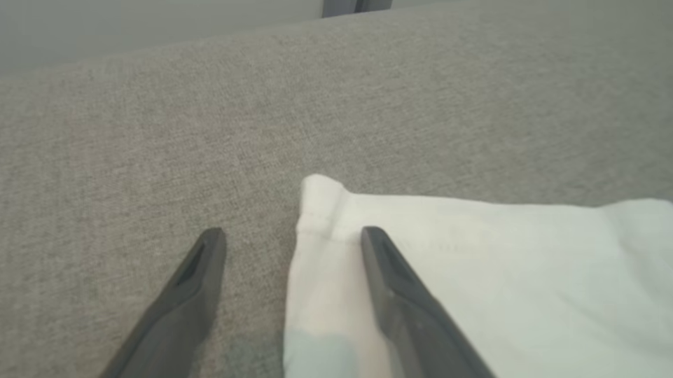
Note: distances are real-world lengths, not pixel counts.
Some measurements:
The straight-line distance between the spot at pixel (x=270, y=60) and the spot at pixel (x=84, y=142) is 0.083 meters.
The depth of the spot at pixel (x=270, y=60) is 0.153 meters.
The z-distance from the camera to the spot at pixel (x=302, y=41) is 0.166 meters.
